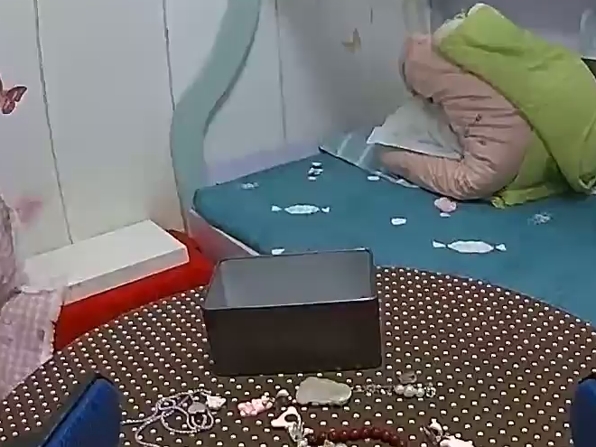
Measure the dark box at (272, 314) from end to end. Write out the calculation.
Real size: about 14.1 cm
Edges: (204, 319), (378, 308)
Apparent size = sqrt((378 - 204)^2 + (319 - 308)^2) = 174 px
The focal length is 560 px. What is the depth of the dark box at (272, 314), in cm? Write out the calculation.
Depth = focal length * real size / apparent size = 560 * 14.1 / 174 = 45.4 cm
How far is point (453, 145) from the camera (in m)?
1.606
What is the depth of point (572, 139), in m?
1.453
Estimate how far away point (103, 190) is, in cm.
160.5
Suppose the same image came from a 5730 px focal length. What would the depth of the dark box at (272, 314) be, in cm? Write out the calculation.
Depth = focal length * real size / apparent size = 5730 * 14.1 / 174 = 464.3 cm
